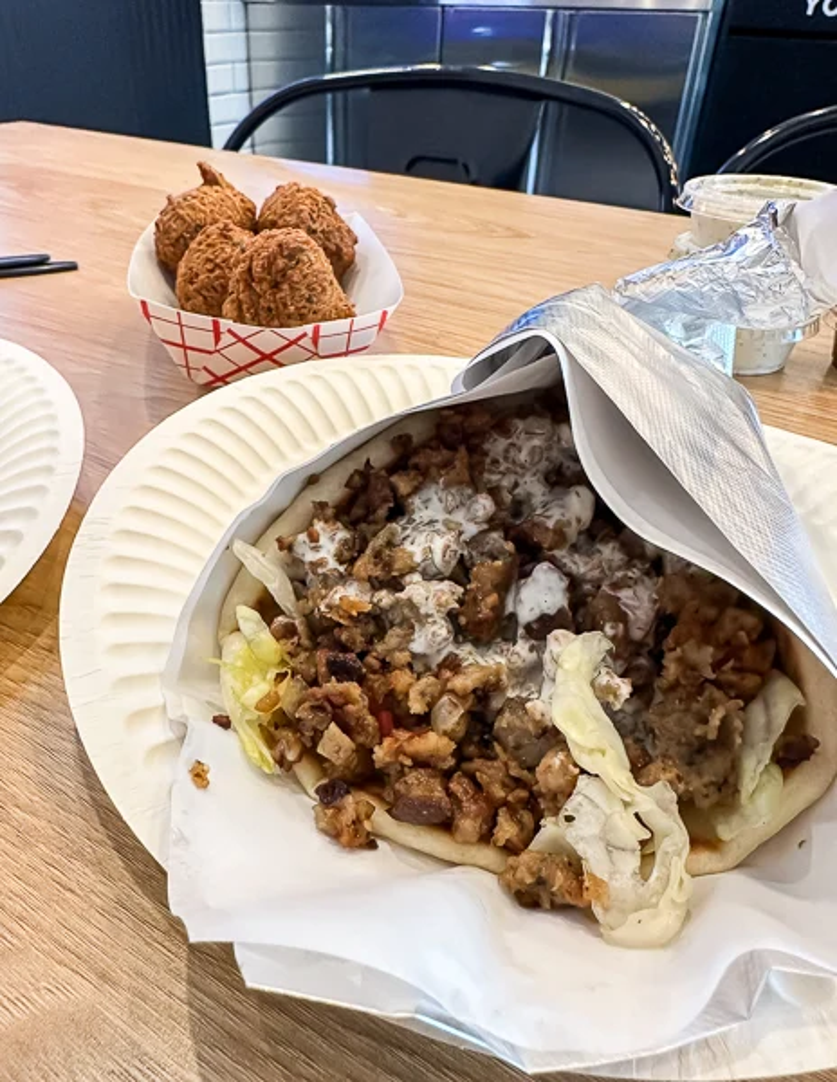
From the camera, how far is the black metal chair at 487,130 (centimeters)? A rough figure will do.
About 103 centimeters.
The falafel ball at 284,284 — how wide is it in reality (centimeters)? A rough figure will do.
5 centimeters or so.
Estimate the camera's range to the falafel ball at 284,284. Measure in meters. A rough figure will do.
It's 0.54 meters away.
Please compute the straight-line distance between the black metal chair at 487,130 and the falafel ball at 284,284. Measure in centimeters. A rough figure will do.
I'd say 56 centimeters.
